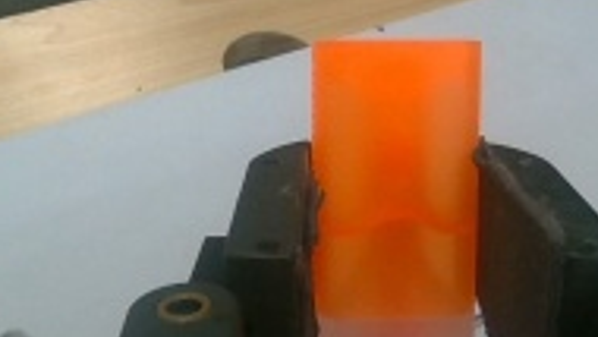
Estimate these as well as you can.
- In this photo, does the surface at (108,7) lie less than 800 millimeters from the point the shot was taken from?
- yes
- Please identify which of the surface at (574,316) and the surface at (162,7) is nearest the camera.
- the surface at (574,316)
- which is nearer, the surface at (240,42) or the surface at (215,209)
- the surface at (215,209)
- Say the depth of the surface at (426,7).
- 399 millimeters
